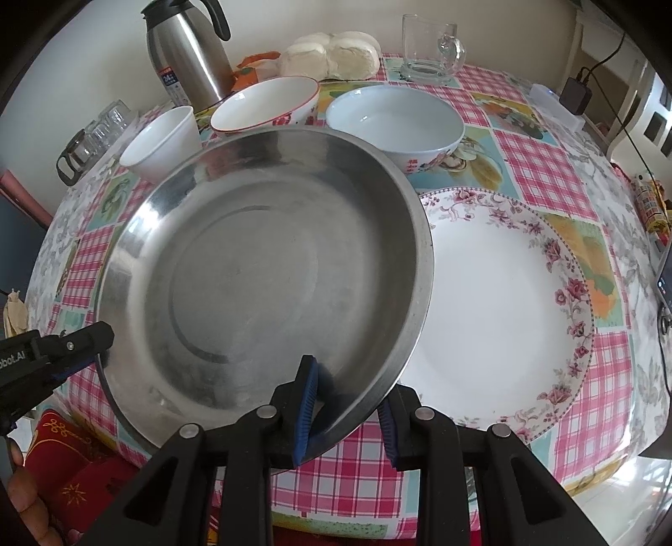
- depth of the floral plate at (504,303): 16 centimetres
- the steel plate at (269,269) z distance from camera: 15 centimetres
- point (306,286) z-depth: 14 centimetres
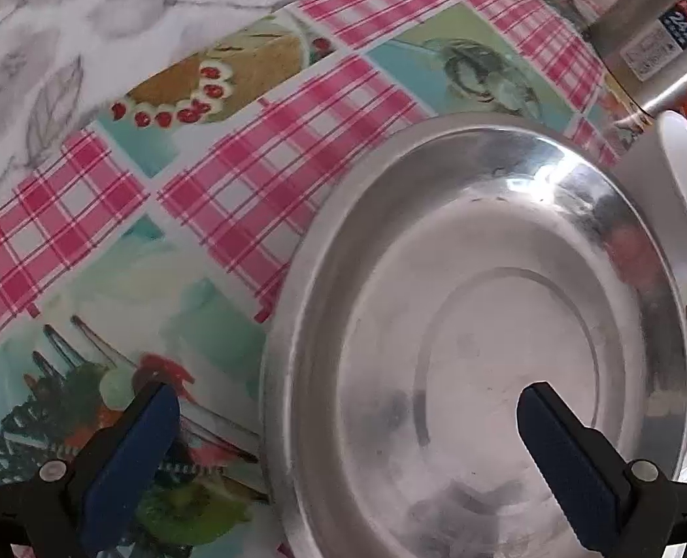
- depth of the steel plate at (478,358): 16 centimetres
- point (132,546) z distance from camera: 10 centimetres
- point (374,201) z-depth: 13 centimetres
